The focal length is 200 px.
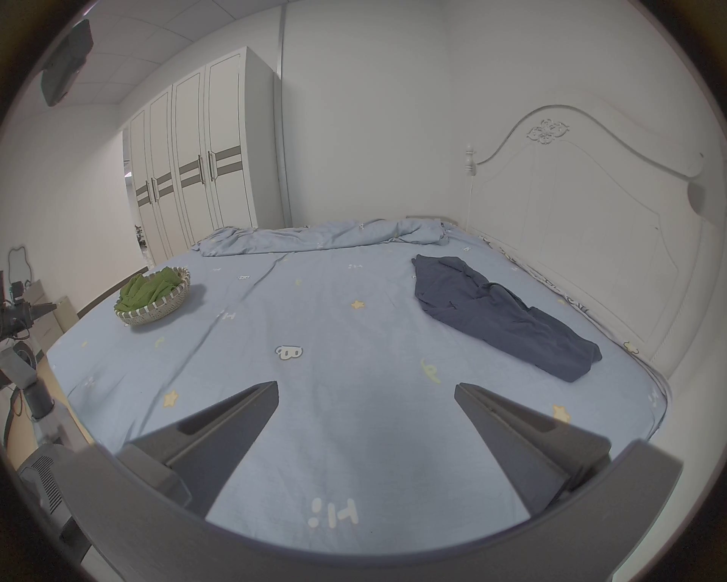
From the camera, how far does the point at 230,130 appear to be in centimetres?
100.8

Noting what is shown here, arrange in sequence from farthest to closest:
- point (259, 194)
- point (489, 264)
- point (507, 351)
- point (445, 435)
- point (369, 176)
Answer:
point (369, 176) > point (259, 194) > point (489, 264) > point (507, 351) > point (445, 435)

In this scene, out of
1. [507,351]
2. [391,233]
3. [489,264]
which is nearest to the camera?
[507,351]

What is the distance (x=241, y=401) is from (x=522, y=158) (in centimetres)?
107.4

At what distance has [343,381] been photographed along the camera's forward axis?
0.280 metres

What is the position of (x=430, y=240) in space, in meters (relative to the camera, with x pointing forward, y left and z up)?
(0.910, -0.328, 0.248)

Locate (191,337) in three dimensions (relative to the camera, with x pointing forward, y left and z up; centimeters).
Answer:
(35.3, 39.1, -10.3)

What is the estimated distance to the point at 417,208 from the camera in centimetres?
176.0

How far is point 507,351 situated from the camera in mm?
301

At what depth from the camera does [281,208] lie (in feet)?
5.827

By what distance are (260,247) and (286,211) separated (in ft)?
3.596

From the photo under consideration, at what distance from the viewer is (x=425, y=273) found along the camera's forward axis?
593mm

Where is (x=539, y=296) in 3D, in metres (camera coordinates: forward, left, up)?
(0.466, -0.527, -0.015)

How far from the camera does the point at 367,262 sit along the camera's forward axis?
71.6 cm

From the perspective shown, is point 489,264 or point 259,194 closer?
point 489,264

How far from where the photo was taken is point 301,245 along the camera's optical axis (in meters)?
0.894

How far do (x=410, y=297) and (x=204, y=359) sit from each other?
1.573ft

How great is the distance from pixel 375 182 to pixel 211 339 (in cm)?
177.1

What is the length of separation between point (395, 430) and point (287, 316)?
12.80 inches

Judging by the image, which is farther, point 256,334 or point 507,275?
point 507,275

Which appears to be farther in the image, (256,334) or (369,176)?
(369,176)

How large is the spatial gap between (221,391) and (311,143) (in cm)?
197.7

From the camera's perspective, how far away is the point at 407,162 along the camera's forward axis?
61.38 inches
